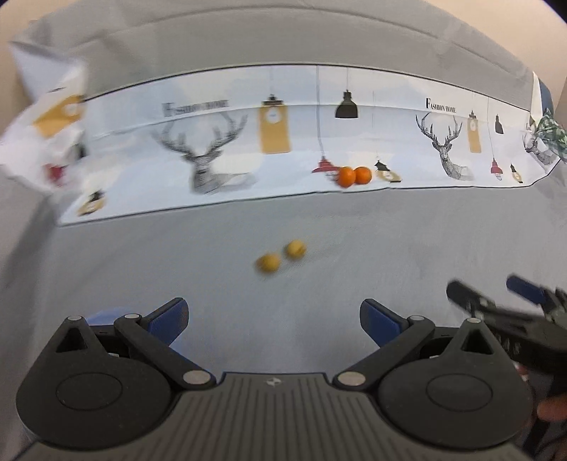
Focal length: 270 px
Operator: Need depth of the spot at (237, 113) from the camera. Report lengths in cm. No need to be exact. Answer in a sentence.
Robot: It's roughly 48 cm from the lens.
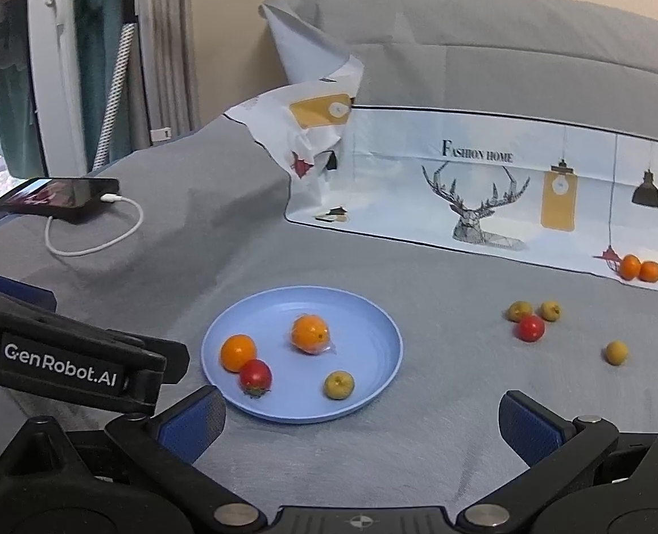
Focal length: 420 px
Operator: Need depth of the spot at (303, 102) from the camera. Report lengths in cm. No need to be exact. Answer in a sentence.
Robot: It's roughly 71 cm from the lens.
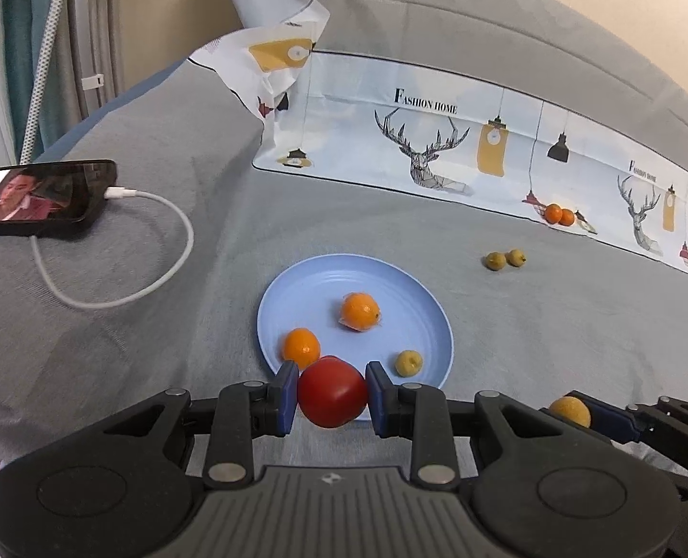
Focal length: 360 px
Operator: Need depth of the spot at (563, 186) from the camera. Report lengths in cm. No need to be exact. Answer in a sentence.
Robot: It's roughly 67 cm from the lens.
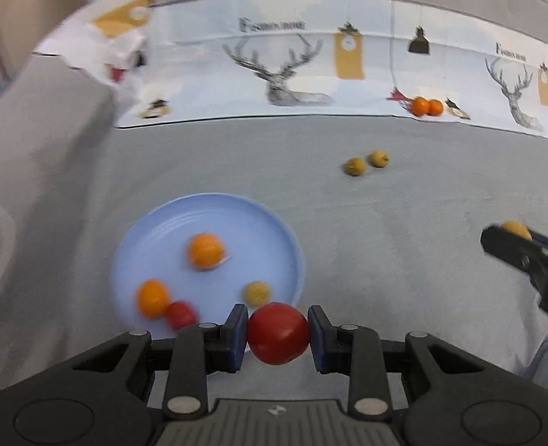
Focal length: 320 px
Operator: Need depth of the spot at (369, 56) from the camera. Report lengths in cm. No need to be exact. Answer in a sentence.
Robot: It's roughly 58 cm from the lens.
